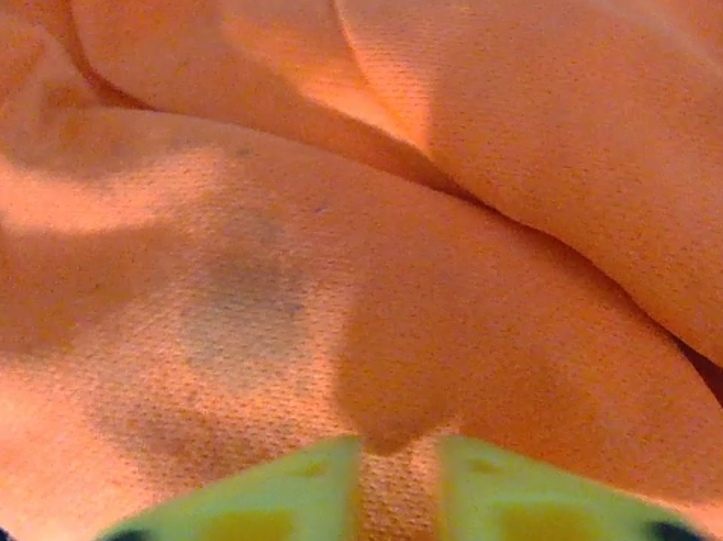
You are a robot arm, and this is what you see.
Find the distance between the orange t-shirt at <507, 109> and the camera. 11.2 centimeters
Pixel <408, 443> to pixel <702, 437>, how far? 4.8 centimeters
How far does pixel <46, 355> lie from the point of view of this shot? 10.8 centimeters
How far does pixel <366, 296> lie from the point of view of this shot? 10.2 centimeters
